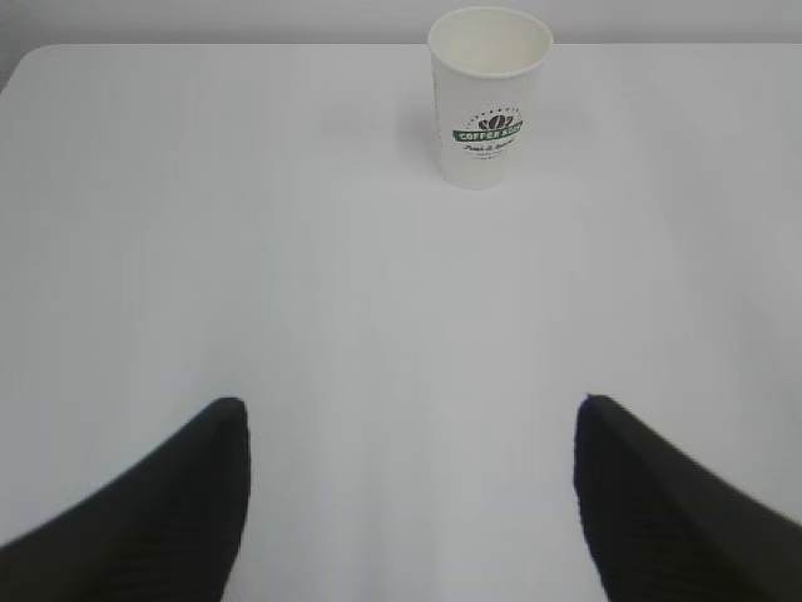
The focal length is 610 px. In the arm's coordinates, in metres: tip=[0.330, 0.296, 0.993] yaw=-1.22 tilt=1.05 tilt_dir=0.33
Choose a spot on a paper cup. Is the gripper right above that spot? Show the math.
Paper cup: at (488, 93)
Where the gripper would land: below the image
Offset right in the image ≈ 0.061 m
Offset up in the image ≈ 0.327 m
Image right, in the arm's axes = (cos(yaw), sin(yaw)) = (cos(-1.22), sin(-1.22)) = (0.344, -0.939)
Image up, in the arm's axes = (-sin(yaw), cos(yaw)) = (0.939, 0.344)
Move = offset right × image right + offset up × image up = 0.061 × (0.344, -0.939) + 0.327 × (0.939, 0.344) = (0.328, 0.055) m
Target = tip + move = (0.330, 0.296) + (0.328, 0.055) = (0.658, 0.351) m
Length of the move = √(0.328² + 0.055²) = 0.333 m
Lined up (within 0.02 m)? 0.333 ≥ 0.02, so no
